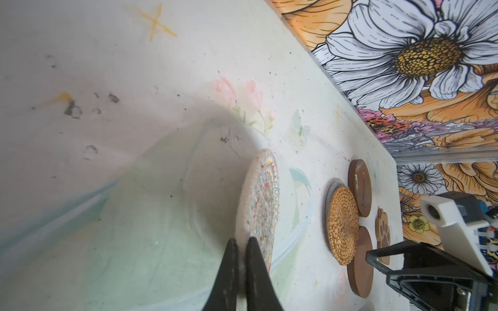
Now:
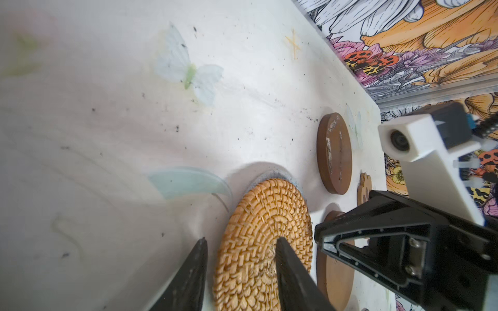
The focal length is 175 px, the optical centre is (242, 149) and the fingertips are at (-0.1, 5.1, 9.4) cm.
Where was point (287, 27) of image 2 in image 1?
[334, 104]
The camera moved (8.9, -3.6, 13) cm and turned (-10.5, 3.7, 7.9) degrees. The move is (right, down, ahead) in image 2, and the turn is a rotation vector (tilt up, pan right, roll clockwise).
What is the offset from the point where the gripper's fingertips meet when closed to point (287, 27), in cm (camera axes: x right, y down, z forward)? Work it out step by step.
In image 1: (334, 104)
Lens distortion: small
Without the rotation = (334, 104) rotated by (10.5, -3.7, -7.9) degrees = (317, 57)
Parallax in x = 317 - 287 = 30 px
Pixels from centre = 317 - 242 = 75 px
Depth = (focal length * move right - pixels from centre * move ahead) / parallax = (175 * 8.9 - 75 * 13) / 30 = (1557.5 - 975) / 30 = 582.5 / 30 = 19.4 cm
Right of the camera ≈ 5.0 cm
Down from the camera ≈ -12.7 cm
Offset = (right, down, depth) - fingertips = (5.0, -12.7, 19.4) - (-0.1, 5.1, 9.4) = (5.1, -17.8, 10.0) cm
Between the fingers? no
